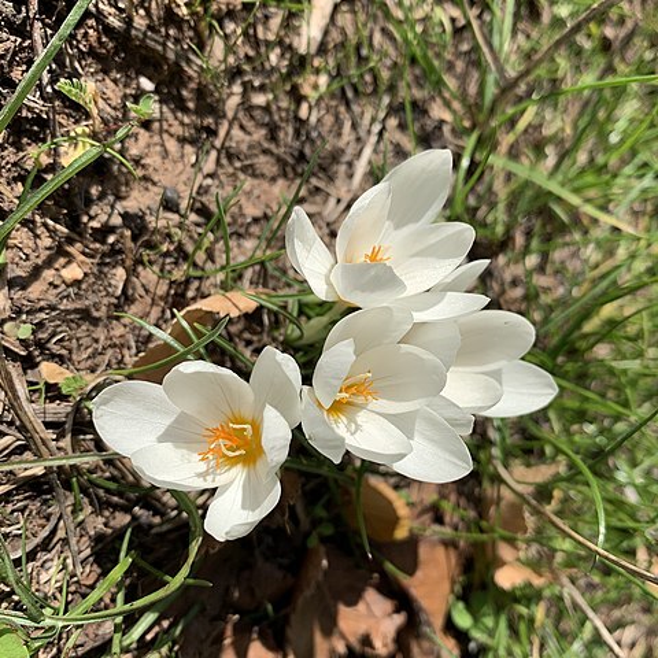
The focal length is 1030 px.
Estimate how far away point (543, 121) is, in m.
0.47
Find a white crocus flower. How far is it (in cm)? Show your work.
Location: (209, 435)
Endpoints: (93, 416), (288, 446)
Size in pixels = sqrt((288 - 93)**2 + (446 - 416)**2) = 197 px
Actual size ~ 5.7 cm
Depth = focal length * actual size / size in pixels = 1030 * 5.7 / 197 = 29.8 cm
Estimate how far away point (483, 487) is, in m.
0.42
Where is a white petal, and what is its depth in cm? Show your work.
Location: (140, 417)
Endpoints: (93, 409), (203, 428)
Size in pixels = sqrt((203 - 93)**2 + (428 - 409)**2) = 112 px
Actual size ~ 3.2 cm
Depth = focal length * actual size / size in pixels = 1030 * 3.2 / 112 = 29.4 cm
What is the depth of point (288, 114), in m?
0.40
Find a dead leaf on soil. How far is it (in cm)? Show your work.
Location: (196, 317)
Endpoints: (136, 376), (262, 289)
Size in pixels = sqrt((262 - 136)**2 + (376 - 289)**2) = 153 px
Actual size ~ 5.0 cm
Depth = focal length * actual size / size in pixels = 1030 * 5.0 / 153 = 33.7 cm
